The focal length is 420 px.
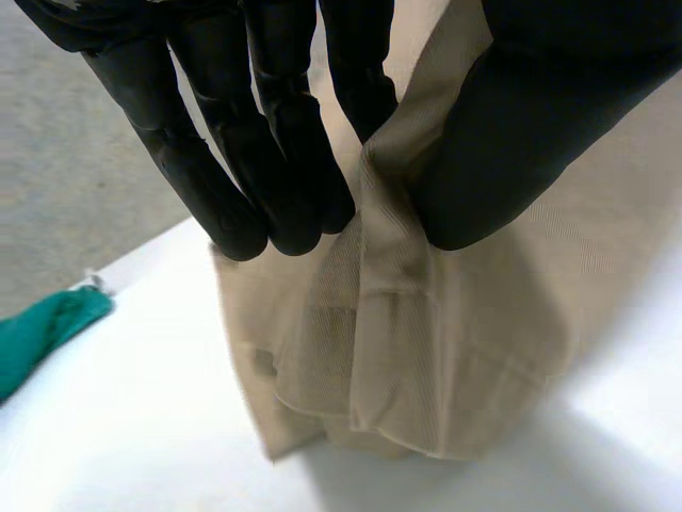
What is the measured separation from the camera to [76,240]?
0.585 meters

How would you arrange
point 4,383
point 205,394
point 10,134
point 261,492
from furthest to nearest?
point 10,134
point 4,383
point 205,394
point 261,492

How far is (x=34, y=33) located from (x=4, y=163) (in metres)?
0.164

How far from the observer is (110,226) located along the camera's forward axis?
594 mm

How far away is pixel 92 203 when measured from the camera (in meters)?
0.577

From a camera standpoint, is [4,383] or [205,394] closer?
[205,394]

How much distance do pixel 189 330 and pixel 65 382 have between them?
0.105 metres

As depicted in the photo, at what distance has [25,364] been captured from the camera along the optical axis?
0.357 meters

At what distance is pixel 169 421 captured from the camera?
0.244 meters

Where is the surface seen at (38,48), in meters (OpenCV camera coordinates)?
(-0.368, -0.256, 0.504)

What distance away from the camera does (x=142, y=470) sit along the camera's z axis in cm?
22.0

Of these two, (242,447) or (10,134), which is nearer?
(242,447)

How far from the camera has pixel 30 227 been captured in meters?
0.560

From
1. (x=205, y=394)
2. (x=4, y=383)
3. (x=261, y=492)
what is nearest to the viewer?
(x=261, y=492)

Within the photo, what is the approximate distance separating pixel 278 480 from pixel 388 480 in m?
0.052

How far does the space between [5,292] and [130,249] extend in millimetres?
171

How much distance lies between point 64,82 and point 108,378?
1.382 feet

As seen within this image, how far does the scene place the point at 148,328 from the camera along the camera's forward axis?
33.9 centimetres

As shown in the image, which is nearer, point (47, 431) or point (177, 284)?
point (47, 431)

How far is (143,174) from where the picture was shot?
1.926 ft

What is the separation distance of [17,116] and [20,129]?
0.015m

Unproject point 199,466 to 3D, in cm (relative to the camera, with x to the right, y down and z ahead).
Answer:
(-7.3, 10.6, 21.3)

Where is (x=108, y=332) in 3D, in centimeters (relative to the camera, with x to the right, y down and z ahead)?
(-20.2, 6.3, 35.9)
